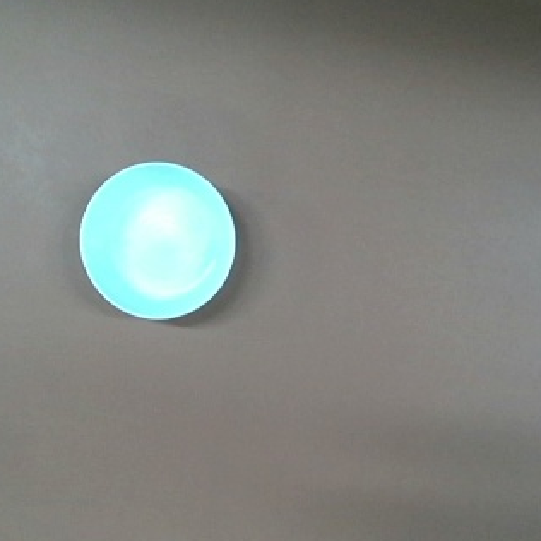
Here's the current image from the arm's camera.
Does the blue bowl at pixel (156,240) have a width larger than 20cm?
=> No
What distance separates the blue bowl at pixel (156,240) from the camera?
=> Depth: 543mm.
